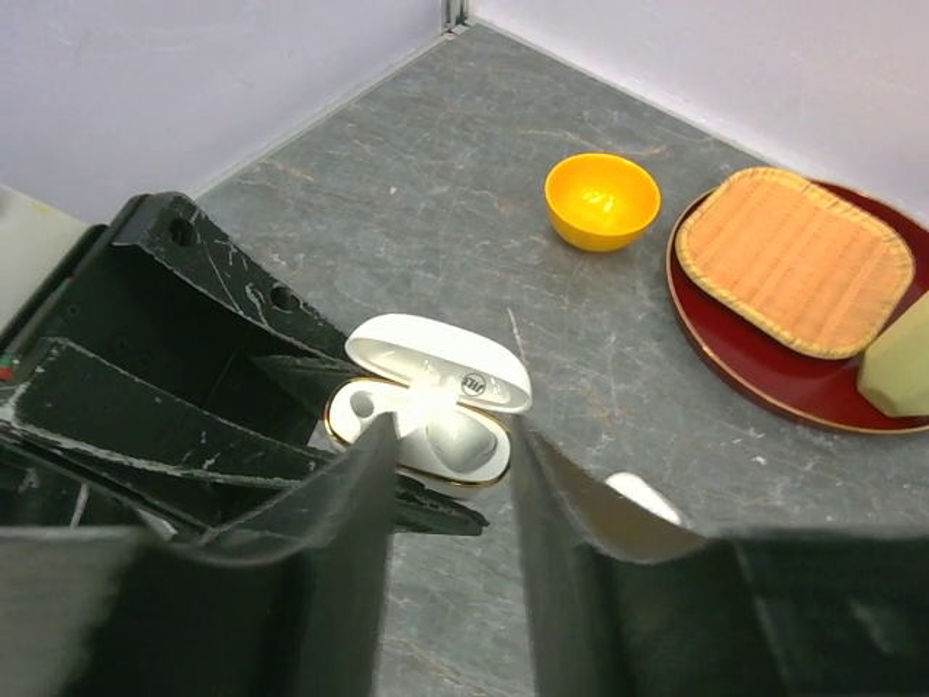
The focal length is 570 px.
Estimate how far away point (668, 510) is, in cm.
42.9
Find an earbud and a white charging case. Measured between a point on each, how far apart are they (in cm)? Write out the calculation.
Earbud: pixel (462, 443), depth ≈ 15.4 cm
White charging case: pixel (443, 373), depth ≈ 16.1 cm
Offset across the image ≈ 1.9 cm
Depth offset = 16.1 - 15.4 = 0.7 cm
Distance = √(offset across the image² + depth offset²) = √(1.9² + 0.7²) = 2.0 cm
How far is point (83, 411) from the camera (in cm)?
13.0
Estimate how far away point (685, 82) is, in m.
0.702
